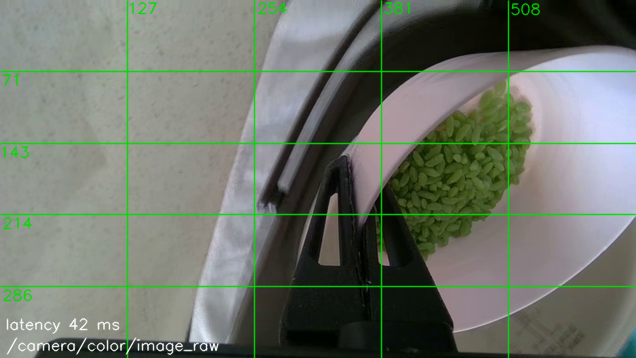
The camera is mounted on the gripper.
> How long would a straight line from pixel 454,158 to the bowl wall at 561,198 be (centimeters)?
It's about 5.5 cm.
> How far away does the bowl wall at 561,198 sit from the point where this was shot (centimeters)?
Roughly 15.7 cm from the viewpoint.
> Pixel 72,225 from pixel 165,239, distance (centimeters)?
That's roughly 8.7 cm.
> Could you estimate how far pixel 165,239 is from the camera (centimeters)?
Pixel 165,239 sits about 33.4 cm away.
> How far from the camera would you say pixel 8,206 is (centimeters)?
Depth: 30.2 cm.
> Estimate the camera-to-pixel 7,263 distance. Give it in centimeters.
Approximately 30.9 cm.
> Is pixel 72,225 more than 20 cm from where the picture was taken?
yep
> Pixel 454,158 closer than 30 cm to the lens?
yep
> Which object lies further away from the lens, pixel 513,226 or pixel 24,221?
Pixel 24,221 is further away.
